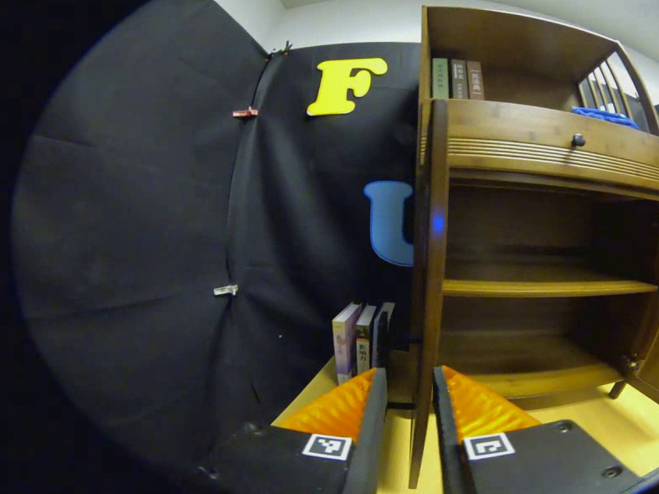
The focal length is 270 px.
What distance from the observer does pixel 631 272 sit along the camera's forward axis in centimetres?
31.1

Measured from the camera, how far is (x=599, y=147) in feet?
0.830

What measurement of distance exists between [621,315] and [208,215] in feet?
4.027

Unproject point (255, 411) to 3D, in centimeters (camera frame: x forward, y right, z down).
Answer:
(91.7, -37.9, 77.2)

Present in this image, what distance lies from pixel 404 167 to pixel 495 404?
2.747 ft

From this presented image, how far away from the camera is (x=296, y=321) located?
985 millimetres

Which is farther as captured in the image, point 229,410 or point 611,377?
point 229,410

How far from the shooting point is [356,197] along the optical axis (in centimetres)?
87.3

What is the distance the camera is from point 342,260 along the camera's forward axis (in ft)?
2.992

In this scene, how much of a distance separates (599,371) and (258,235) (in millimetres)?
1146

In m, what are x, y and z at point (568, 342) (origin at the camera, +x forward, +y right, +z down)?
(0.513, 0.685, 0.345)

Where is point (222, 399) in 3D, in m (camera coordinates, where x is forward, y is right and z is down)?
(0.802, -0.458, 0.629)

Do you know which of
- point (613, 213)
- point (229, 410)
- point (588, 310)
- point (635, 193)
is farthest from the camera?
point (229, 410)

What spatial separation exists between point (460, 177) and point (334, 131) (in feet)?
2.064

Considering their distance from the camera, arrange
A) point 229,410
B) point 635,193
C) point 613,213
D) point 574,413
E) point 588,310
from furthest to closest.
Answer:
point 229,410
point 588,310
point 613,213
point 574,413
point 635,193

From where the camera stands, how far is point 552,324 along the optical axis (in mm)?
595

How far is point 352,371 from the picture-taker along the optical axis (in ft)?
2.096

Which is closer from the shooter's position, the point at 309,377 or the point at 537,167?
the point at 537,167

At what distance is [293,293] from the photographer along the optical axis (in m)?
0.972

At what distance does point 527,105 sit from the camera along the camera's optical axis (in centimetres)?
31.5

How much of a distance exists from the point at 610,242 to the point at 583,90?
26.63 inches

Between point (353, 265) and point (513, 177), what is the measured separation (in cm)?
63.1

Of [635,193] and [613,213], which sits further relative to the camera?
[613,213]
